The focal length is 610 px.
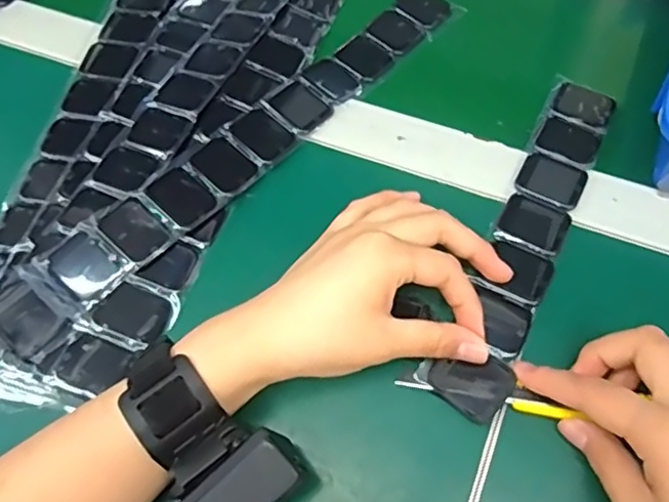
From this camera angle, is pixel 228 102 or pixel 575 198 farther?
pixel 228 102

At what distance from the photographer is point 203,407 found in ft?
0.947

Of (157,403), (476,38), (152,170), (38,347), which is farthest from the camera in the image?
(476,38)

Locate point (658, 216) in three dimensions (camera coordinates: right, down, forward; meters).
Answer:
(0.196, -0.021, 0.354)

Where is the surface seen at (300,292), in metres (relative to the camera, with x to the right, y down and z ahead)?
(-0.016, 0.019, 0.302)

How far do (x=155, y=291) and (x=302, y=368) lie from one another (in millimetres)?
111

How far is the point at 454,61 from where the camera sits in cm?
63.8

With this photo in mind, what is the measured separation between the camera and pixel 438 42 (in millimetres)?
626

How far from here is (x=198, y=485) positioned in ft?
0.955

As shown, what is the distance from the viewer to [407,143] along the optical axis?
15.63 inches

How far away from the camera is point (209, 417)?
0.295 m

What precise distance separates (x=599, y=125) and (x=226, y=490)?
0.307 meters

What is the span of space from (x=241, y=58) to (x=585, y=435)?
315 mm

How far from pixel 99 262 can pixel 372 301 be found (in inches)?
6.44

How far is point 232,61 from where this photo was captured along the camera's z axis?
16.49 inches

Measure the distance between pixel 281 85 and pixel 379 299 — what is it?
0.189 m

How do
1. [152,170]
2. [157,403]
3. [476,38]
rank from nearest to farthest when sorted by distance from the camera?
[157,403] < [152,170] < [476,38]

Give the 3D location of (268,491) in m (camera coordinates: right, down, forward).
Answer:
(-0.028, 0.106, 0.286)

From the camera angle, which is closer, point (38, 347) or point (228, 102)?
point (38, 347)

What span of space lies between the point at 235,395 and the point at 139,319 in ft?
0.301

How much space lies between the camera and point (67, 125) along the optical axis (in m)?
0.418

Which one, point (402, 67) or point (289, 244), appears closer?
point (289, 244)

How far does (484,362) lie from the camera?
320 mm
